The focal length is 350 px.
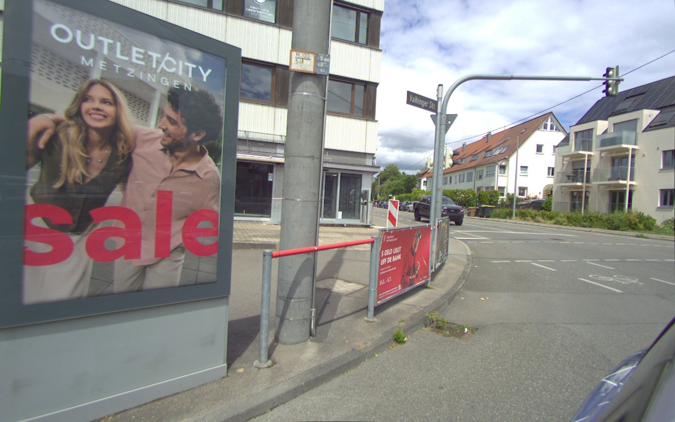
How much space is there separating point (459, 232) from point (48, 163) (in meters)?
15.8

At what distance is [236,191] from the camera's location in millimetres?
2866

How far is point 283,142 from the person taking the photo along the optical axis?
13.9 meters

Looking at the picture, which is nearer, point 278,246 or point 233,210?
point 233,210

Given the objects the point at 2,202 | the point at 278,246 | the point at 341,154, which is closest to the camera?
the point at 2,202

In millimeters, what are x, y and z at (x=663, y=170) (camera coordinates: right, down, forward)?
(24411, -2608, 25754)

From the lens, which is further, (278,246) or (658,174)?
(658,174)

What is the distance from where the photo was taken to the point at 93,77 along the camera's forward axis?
2.17 m

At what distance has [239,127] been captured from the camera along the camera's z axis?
9.21 ft

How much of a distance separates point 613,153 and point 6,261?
38.0 metres

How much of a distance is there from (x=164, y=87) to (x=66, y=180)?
85cm

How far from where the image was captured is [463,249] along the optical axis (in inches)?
394

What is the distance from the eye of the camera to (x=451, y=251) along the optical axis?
9440mm

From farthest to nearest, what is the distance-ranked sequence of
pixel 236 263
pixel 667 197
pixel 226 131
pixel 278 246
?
pixel 667 197 → pixel 278 246 → pixel 236 263 → pixel 226 131

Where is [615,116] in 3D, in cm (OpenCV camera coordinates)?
(2401, -743, 2966)

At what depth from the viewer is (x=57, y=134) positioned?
206 cm

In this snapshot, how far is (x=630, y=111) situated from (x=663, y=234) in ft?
42.4

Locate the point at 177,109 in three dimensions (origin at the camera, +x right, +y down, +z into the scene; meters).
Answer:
(-1.13, -0.68, 2.54)

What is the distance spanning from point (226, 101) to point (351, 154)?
40.8 feet

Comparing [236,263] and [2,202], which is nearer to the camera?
[2,202]

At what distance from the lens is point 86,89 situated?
217 cm

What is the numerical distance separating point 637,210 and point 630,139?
24.9 feet

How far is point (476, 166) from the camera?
2277 inches
